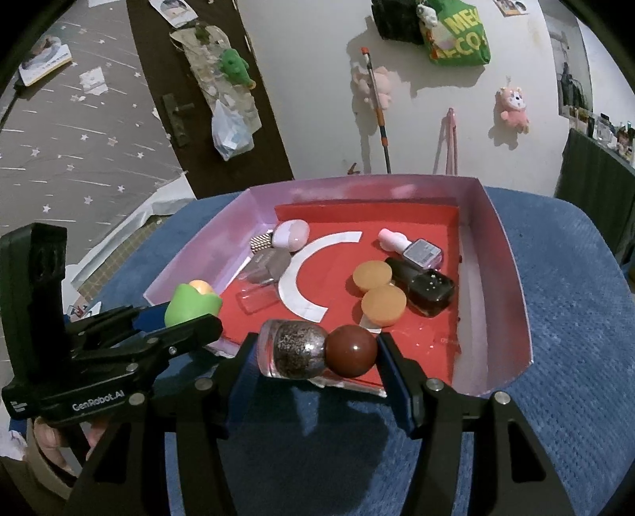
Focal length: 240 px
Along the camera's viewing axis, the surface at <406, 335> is 186 millimetres out.
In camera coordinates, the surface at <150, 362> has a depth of 99 millimetres.
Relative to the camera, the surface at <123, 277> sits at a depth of 420 millimetres.
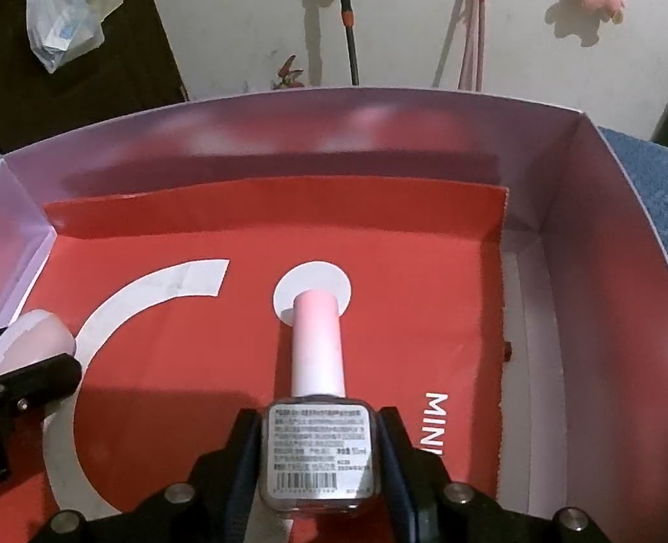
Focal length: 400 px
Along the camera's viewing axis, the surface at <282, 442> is 101 millimetres out.
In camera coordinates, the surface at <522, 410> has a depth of 120 millimetres.
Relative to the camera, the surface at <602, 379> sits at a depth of 97 millimetres.
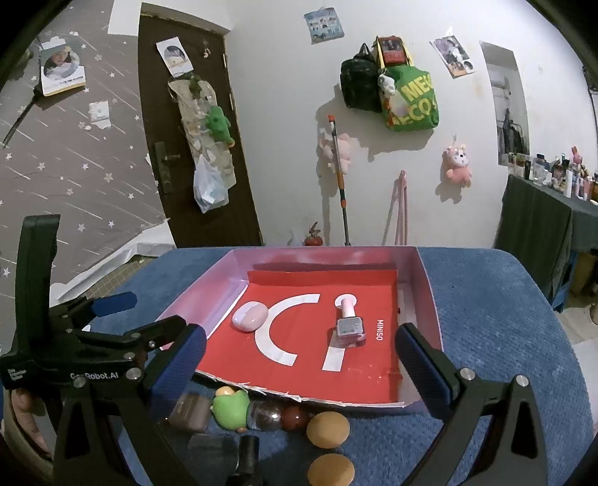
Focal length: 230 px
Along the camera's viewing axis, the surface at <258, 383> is 230 millimetres out.
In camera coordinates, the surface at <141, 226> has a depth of 762 millimetres.
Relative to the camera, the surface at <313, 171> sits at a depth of 1427 millimetres.
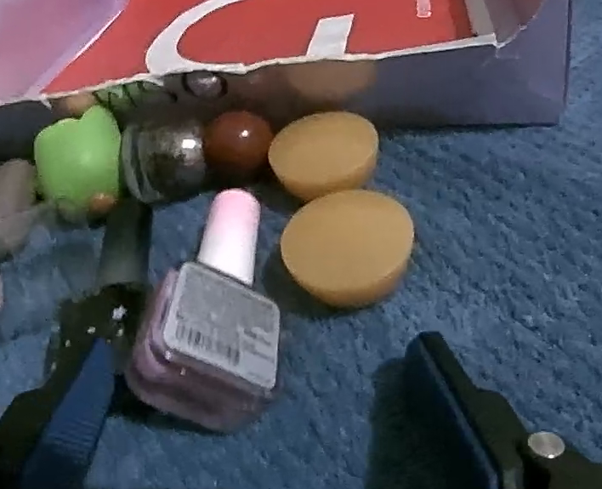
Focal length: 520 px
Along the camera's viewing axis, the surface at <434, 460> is 114 millimetres out.
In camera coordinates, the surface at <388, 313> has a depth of 145 millimetres.
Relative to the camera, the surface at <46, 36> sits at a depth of 322 millimetres.
